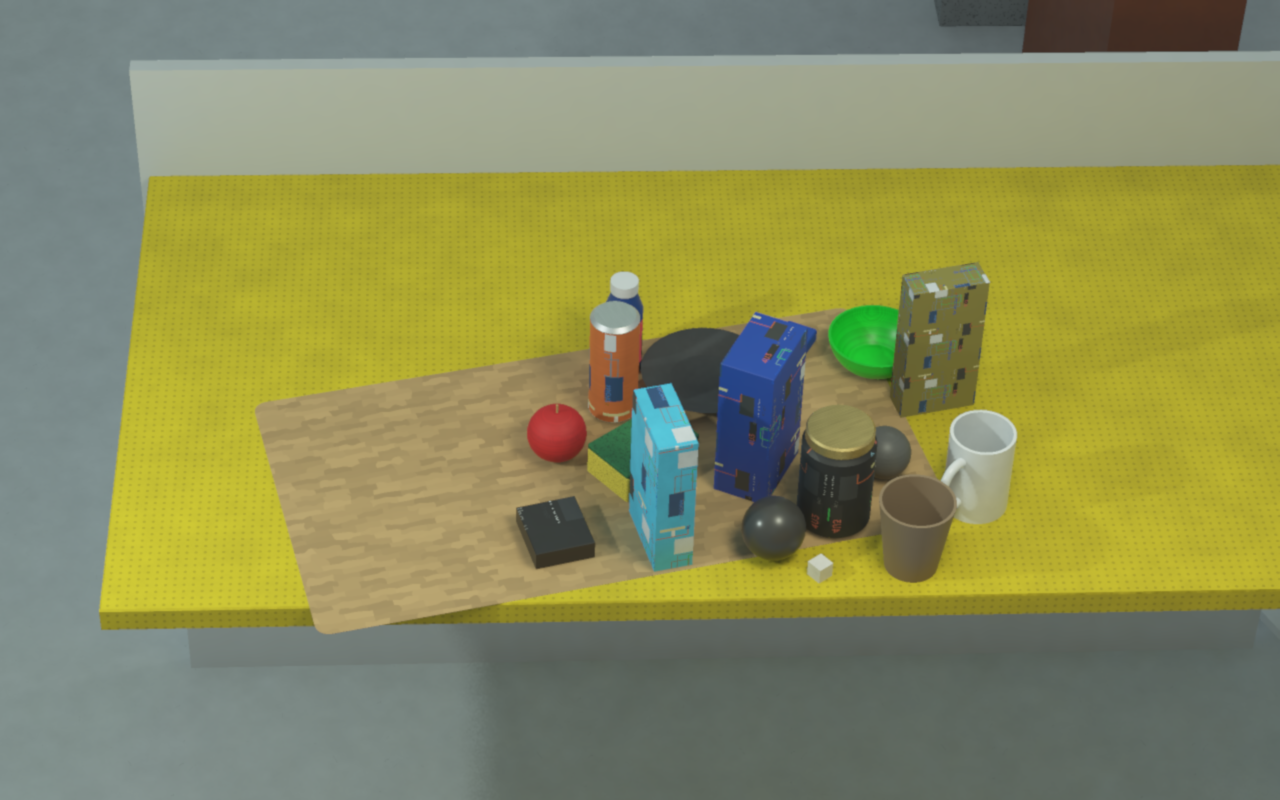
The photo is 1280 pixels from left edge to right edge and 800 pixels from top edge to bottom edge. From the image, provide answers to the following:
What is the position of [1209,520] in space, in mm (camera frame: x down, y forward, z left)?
(127, 3251, -599)

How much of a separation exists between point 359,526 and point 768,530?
42.8 cm

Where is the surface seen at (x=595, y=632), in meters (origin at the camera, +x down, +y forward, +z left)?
(0.316, 4.198, 0.060)

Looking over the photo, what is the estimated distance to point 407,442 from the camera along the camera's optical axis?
331.1cm

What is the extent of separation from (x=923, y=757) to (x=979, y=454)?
1.033 metres

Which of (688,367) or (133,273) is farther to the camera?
(133,273)

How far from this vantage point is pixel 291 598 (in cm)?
313.2

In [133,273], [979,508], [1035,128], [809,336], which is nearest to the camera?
[979,508]

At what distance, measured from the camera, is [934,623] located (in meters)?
4.219

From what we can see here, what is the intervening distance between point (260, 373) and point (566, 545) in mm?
445

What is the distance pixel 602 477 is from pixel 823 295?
15.98 inches

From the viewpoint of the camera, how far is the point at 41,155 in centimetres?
505.5

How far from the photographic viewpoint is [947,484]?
10.423ft

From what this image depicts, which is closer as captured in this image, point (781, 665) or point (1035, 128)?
point (1035, 128)

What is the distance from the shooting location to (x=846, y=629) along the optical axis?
13.840ft

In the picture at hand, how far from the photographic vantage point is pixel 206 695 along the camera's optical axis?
4.168 meters

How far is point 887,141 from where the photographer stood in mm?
3669
